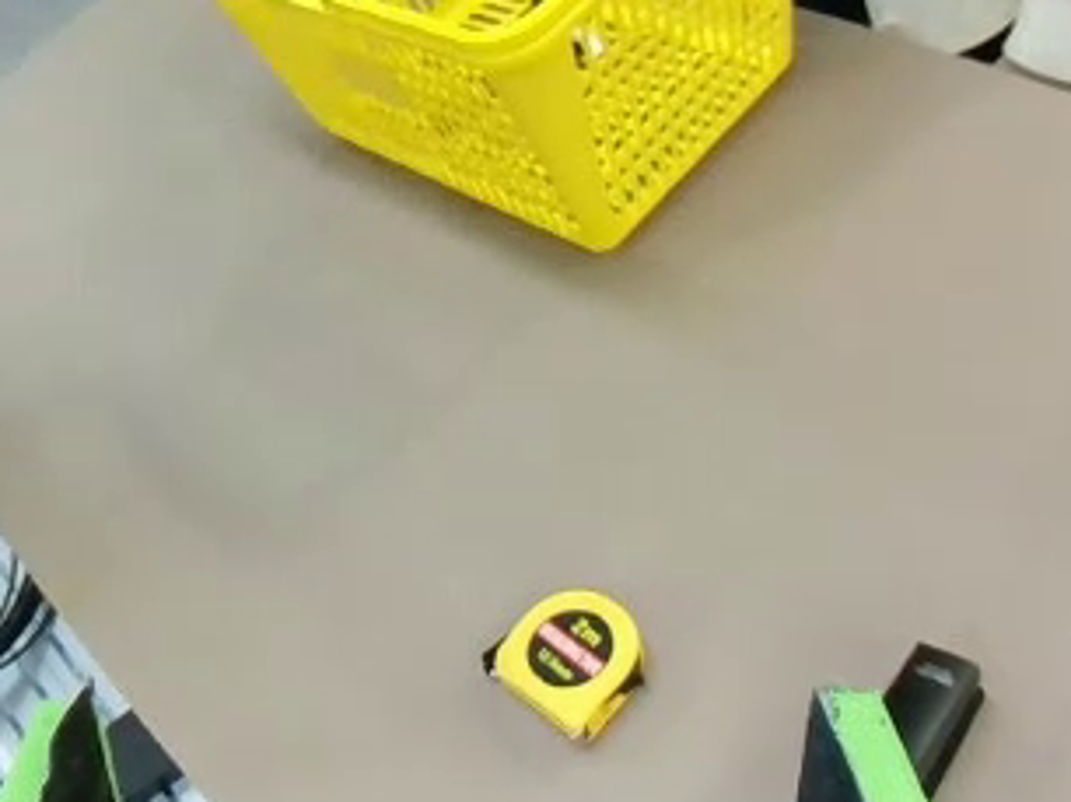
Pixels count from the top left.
Operator: What does the yellow tape measure measure across?
Robot: roughly 5.8 centimeters
Operator: Let me know the depth of the yellow tape measure.
Robot: roughly 53.3 centimeters
